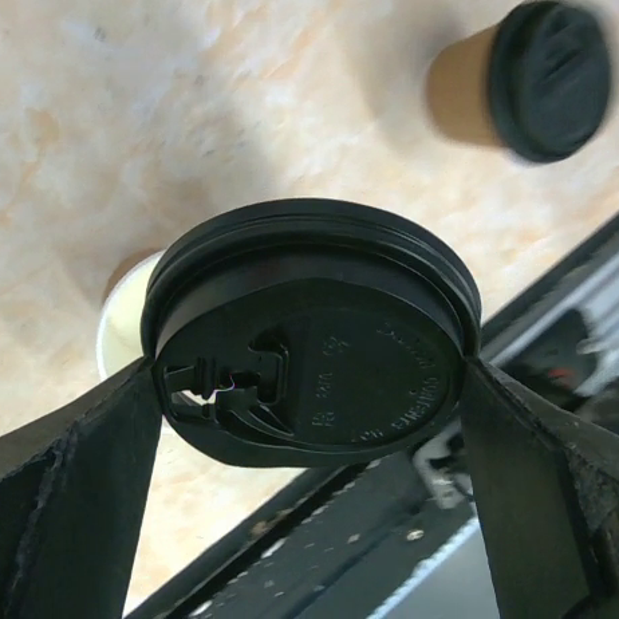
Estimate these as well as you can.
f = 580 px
For the black disc seen at 311,323, is its width over 20 cm? Return a boolean.
False

Looking at this photo, is the black lid seen at 551,66 or the black disc seen at 311,323 farther from where the picture was taken?
black lid

